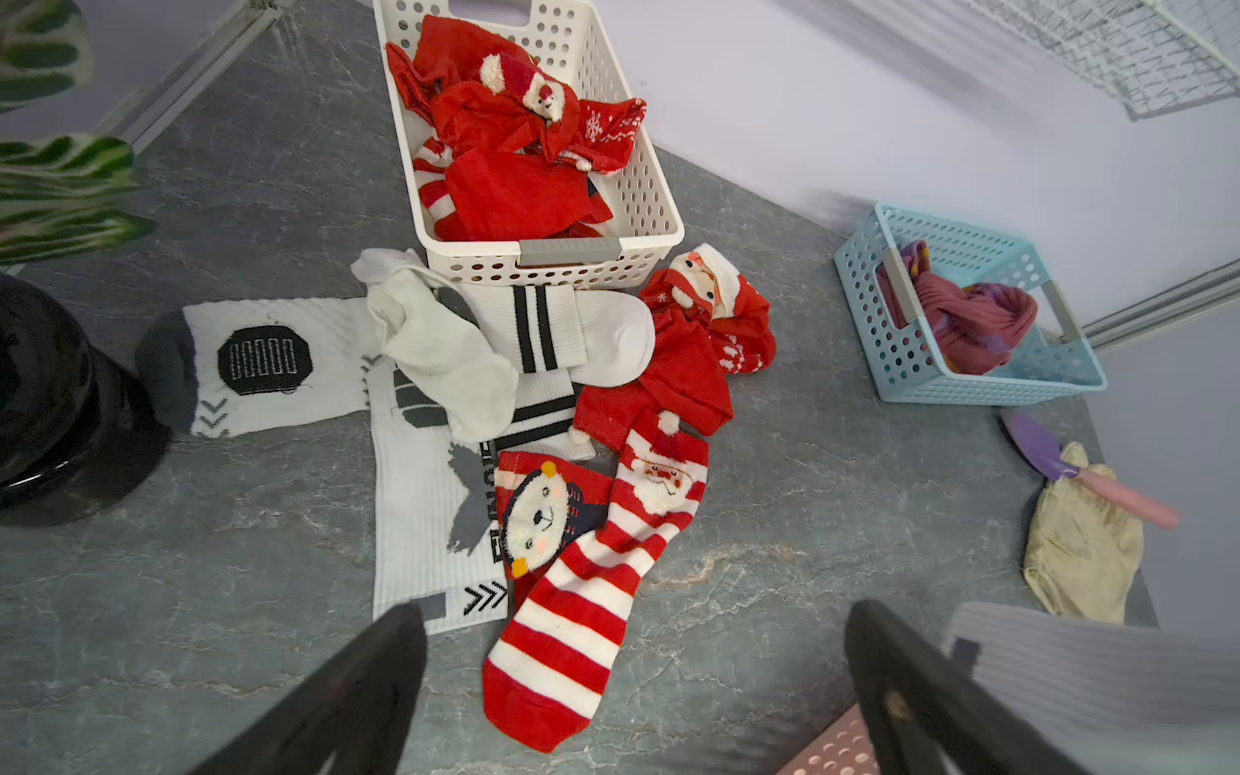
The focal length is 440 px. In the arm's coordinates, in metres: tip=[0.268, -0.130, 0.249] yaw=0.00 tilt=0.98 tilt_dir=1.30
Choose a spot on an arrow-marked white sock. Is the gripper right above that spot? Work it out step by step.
Arrow-marked white sock: pixel (423, 524)
Where the gripper would land: (500, 616)
Gap right in the image ≈ -0.056 m
Gap up in the image ≈ 0.053 m
Image right, in the arm's axes = (cos(yaw), sin(yaw)) = (cos(0.00), sin(0.00)) = (1.000, 0.000)
Image up, in the arm's axes = (-sin(yaw), cos(yaw)) = (0.000, 1.000)
Move = gap right * image right + gap up * image up = -0.056 * (1.000, 0.000) + 0.053 * (0.000, 1.000) = (-0.056, 0.053) m
Goal = tip + move = (0.268, -0.130) + (-0.056, 0.053) = (0.212, -0.077) m
Length of the move = sqrt((-0.056)^2 + 0.053^2) = 0.077 m
Lined up (within 0.02 m)? 0.077 >= 0.02, so no
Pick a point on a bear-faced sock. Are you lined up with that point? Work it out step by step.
Bear-faced sock: pixel (543, 517)
Where the gripper would land: (500, 616)
Gap right in the image ≈ 0.021 m
Gap up in the image ≈ 0.058 m
Image right, in the arm's axes = (cos(yaw), sin(yaw)) = (cos(0.00), sin(0.00)) = (1.000, 0.000)
Image up, in the arm's axes = (-sin(yaw), cos(yaw)) = (0.000, 1.000)
Move = gap right * image right + gap up * image up = 0.021 * (1.000, 0.000) + 0.058 * (0.000, 1.000) = (0.021, 0.058) m
Goal = tip + move = (0.268, -0.130) + (0.021, 0.058) = (0.289, -0.072) m
Length of the move = sqrt(0.021^2 + 0.058^2) = 0.062 m
Lined up (within 0.02 m)? 0.062 >= 0.02, so no
